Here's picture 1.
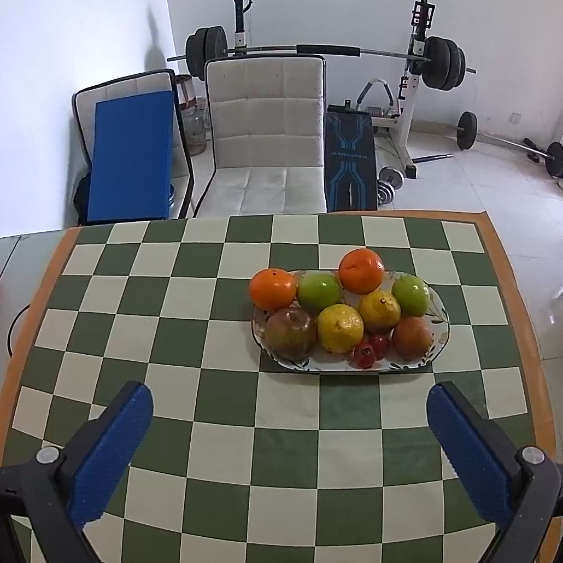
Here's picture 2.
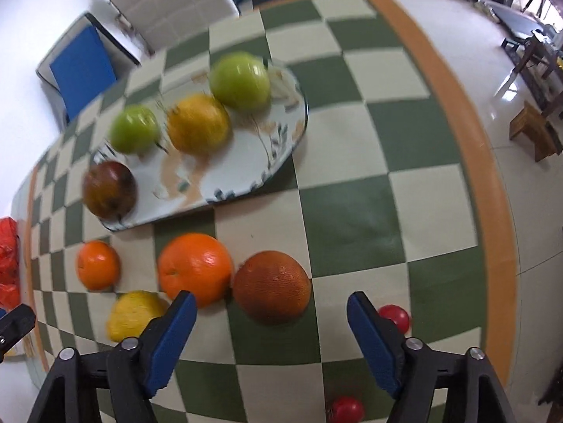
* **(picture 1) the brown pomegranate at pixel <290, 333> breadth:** 65 mm
